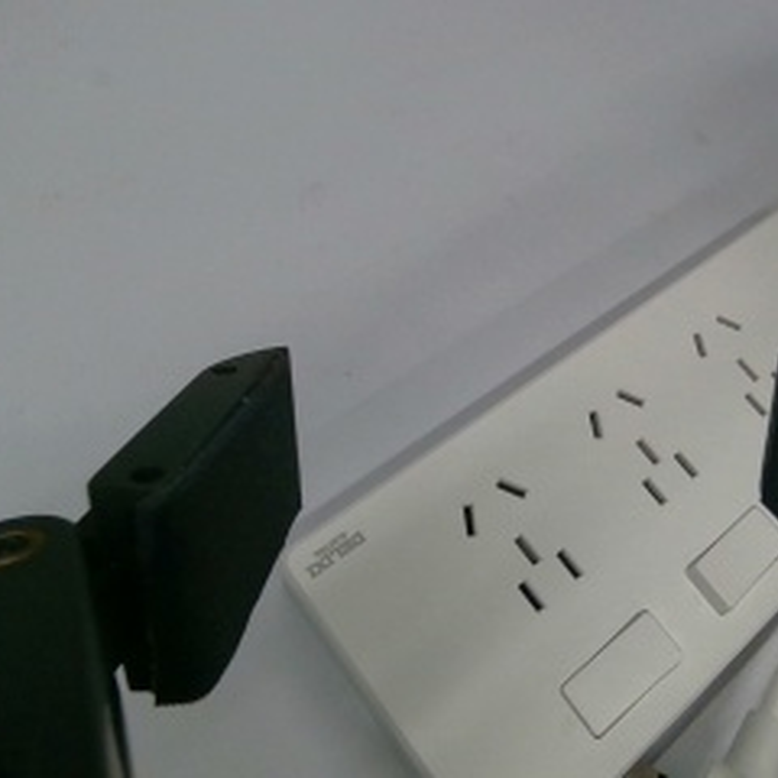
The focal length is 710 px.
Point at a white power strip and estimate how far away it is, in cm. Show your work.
Position in the image: (539, 585)
Endpoints: (557, 358), (752, 637)
Size in the image = √((752 − 557)² + (637 − 358)²) = 340 px
Actual size ≈ 8.8 cm
Depth = focal length × actual size ÷ size in the image = 710 × 8.8 ÷ 340 = 18.4 cm
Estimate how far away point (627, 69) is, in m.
0.288
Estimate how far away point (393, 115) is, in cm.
25.2
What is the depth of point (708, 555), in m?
0.183
